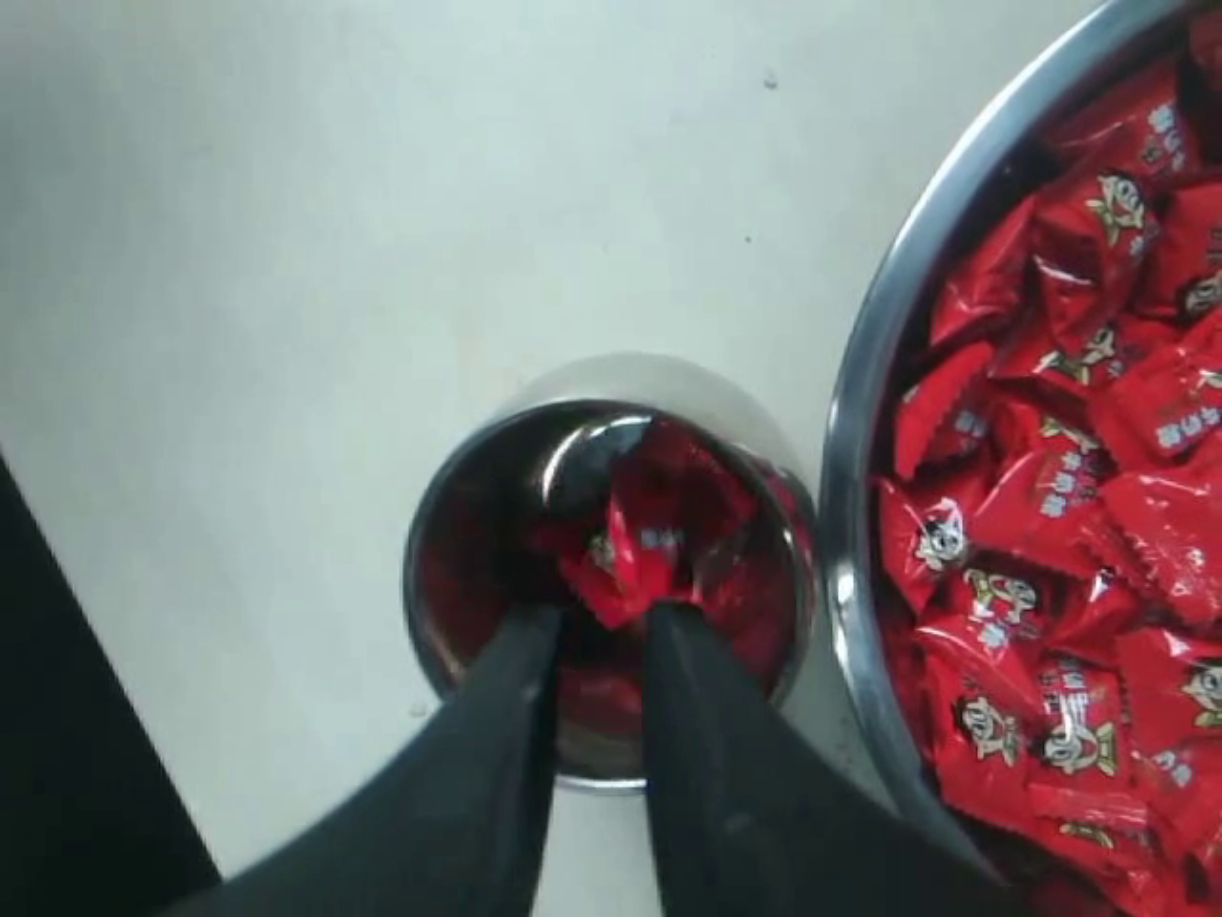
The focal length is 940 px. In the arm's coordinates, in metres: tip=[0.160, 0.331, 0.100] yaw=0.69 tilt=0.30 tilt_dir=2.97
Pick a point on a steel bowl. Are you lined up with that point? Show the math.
Steel bowl: at (986, 172)
Going straight down, the gripper lands at: (673, 521)
Gap right in the picture ≈ 0.056 m
Gap up in the picture ≈ 0.071 m
Picture right, in the arm's axes = (cos(yaw), sin(yaw)) = (cos(0.69), sin(0.69)) = (0.771, 0.637)
Picture up, in the arm's axes = (-sin(yaw), cos(yaw)) = (-0.637, 0.771)
Move = gap right × picture right + gap up × picture up = 0.056 × (0.771, 0.637) + 0.071 × (-0.637, 0.771) = (-0.002, 0.090) m
New position = tip + move = (0.160, 0.331) + (-0.002, 0.090) = (0.158, 0.421) m
Length of the move = √((-0.002)² + 0.090²) = 0.090 m
Lined up (within 0.02 m)? 0.090 ≥ 0.02, so no
